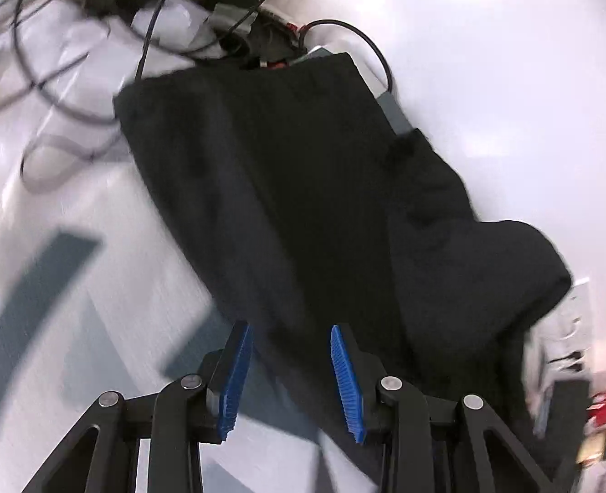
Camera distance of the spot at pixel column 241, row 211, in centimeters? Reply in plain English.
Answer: Estimated at 14.8 centimetres.
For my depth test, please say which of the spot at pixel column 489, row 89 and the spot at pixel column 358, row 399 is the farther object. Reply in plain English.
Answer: The more distant is the spot at pixel column 489, row 89.
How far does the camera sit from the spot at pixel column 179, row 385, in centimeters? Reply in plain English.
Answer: It's roughly 6.9 centimetres from the lens.
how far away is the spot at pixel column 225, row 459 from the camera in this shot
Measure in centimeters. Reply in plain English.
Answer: 11.5 centimetres from the camera.
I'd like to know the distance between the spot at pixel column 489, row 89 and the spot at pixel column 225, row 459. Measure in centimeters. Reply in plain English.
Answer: About 40.9 centimetres.
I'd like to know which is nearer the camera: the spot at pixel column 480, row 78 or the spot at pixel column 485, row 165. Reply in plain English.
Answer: That's the spot at pixel column 480, row 78.
